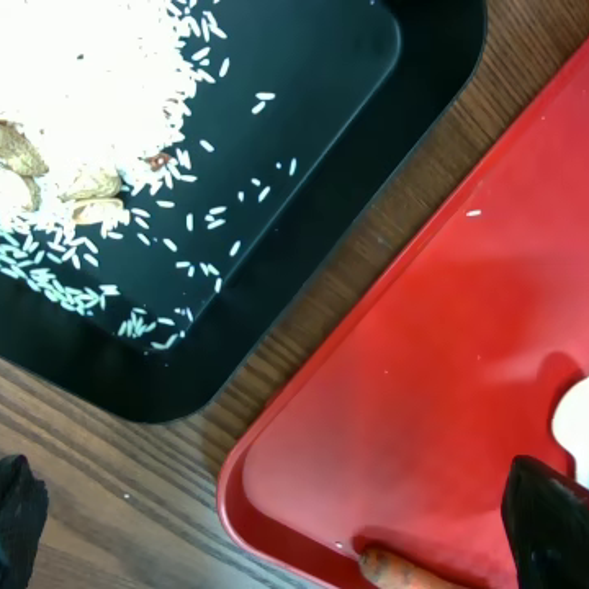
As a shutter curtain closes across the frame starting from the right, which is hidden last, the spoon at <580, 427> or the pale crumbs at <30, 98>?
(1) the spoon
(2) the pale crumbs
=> (2)
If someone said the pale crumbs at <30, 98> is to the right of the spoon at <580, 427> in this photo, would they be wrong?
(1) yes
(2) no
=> (1)
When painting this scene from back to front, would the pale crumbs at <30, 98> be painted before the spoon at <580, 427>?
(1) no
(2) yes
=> (1)
